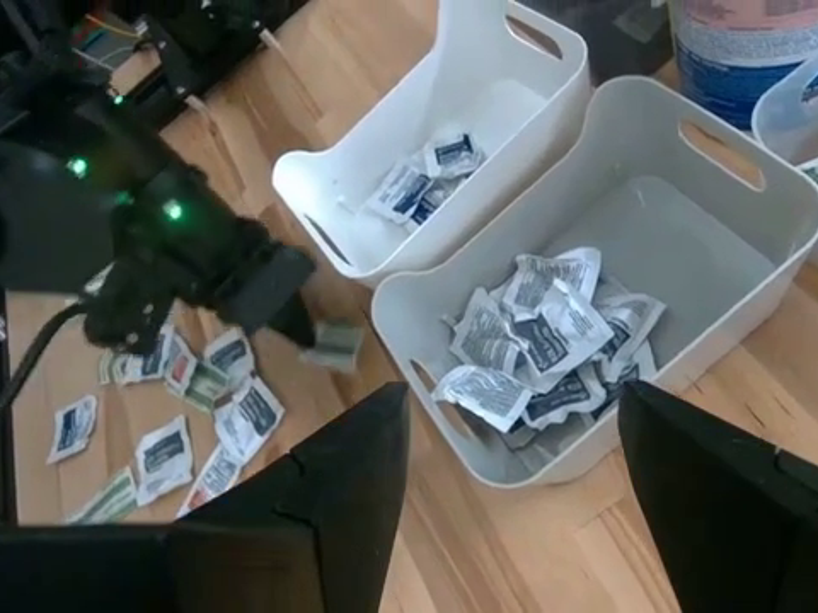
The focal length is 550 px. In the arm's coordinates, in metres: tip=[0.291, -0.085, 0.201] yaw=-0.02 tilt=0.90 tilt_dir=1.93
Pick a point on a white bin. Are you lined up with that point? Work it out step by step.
White bin: pixel (488, 84)
Going straight down, the gripper lands at: (666, 507)
Offset right in the image ≈ -0.080 m
Offset up in the image ≈ 0.296 m
Image right, in the arm's axes = (cos(yaw), sin(yaw)) = (cos(-0.02), sin(-0.02)) = (1.000, -0.020)
Image up, in the arm's axes = (-sin(yaw), cos(yaw)) = (0.020, 1.000)
Move = offset right × image right + offset up × image up = -0.080 × (1.000, -0.020) + 0.296 × (0.020, 1.000) = (-0.074, 0.298) m
Goal = tip + move = (0.291, -0.085) + (-0.074, 0.298) = (0.217, 0.213) m
Distance to move = √((-0.074)² + 0.298²) = 0.307 m
Lined up (within 0.02 m)? 0.307 ≥ 0.02, so no
